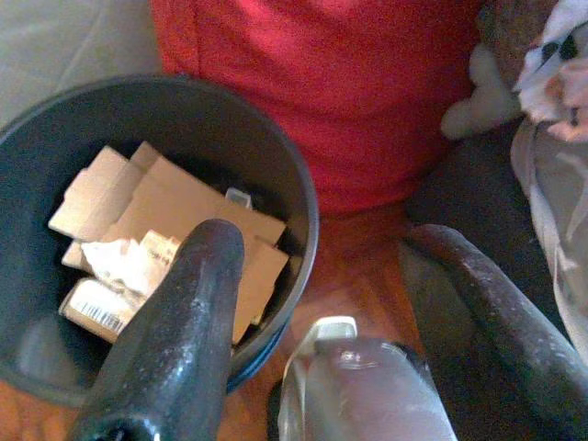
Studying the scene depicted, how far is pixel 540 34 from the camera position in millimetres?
296

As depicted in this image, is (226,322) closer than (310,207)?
Yes

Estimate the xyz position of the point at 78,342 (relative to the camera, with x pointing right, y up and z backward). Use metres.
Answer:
(-0.218, -0.124, -0.374)

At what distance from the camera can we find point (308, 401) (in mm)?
210

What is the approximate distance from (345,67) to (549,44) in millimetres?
176

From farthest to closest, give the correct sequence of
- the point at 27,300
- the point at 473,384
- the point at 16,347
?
the point at 27,300 > the point at 16,347 > the point at 473,384

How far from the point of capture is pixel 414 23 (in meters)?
0.353

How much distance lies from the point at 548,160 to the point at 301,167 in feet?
0.842

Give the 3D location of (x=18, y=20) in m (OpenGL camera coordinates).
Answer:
(-0.277, 0.201, -0.374)

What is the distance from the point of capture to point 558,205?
0.370 meters

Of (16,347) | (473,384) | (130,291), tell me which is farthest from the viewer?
(130,291)

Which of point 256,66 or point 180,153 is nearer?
point 256,66

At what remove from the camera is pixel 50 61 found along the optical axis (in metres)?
0.423

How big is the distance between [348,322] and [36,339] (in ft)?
0.903

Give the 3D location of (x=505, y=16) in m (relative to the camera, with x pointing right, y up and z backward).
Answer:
(0.194, 0.186, -0.335)

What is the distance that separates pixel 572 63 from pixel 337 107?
0.215 meters

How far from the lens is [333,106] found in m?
0.415

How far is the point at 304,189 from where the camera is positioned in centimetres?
34.2

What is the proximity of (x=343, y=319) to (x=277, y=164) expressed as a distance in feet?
0.586

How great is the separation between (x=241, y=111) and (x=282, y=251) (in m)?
0.151

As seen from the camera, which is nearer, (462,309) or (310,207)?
(462,309)

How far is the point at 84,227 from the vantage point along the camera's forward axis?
0.408m

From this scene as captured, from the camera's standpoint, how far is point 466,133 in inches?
19.89
